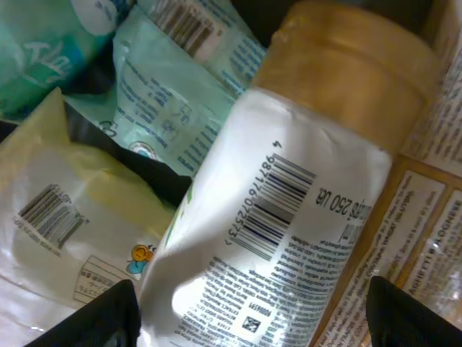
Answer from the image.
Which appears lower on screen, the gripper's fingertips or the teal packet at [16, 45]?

The gripper's fingertips.

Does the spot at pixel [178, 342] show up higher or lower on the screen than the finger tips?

Lower.

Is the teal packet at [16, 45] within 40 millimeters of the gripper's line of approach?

No.

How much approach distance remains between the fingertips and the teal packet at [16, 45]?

Approximately 1.6 inches.

